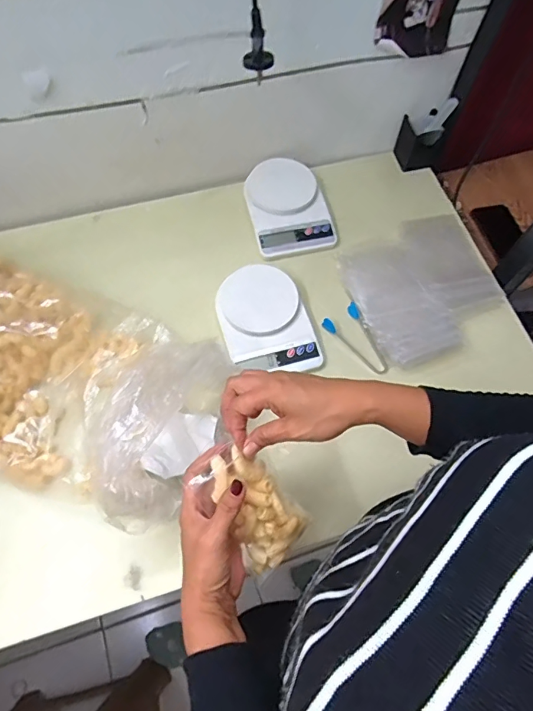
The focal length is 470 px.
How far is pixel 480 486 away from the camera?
0.254 metres

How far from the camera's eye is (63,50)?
57.1 centimetres

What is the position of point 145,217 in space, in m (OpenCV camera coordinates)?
(-0.205, -0.234, 0.797)

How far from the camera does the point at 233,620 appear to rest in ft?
1.363

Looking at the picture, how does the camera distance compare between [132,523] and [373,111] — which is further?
[373,111]

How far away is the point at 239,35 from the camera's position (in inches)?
22.90

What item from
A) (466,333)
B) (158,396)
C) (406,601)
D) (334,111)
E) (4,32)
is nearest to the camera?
(406,601)

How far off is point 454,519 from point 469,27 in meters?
0.713

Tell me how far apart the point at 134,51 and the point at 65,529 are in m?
0.604

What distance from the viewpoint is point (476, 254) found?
754mm

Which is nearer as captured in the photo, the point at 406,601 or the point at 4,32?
the point at 406,601

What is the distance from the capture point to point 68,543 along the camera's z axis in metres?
0.599

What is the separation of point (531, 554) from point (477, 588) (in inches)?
1.13

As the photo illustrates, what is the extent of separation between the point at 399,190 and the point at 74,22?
53.6cm

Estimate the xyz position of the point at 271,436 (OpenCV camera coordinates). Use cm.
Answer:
(0.5, 7.4, 42.8)

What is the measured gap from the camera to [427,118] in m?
0.783

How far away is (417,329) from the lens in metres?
0.664

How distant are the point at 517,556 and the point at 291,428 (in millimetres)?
222

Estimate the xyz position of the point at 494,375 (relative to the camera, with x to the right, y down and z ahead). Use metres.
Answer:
(0.324, 0.029, 0.667)

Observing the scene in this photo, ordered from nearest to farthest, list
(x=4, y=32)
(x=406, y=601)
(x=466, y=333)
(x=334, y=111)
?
(x=406, y=601) → (x=4, y=32) → (x=466, y=333) → (x=334, y=111)

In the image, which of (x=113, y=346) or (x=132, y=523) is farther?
(x=113, y=346)

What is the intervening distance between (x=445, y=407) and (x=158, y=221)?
0.579 m

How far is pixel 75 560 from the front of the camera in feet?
1.951
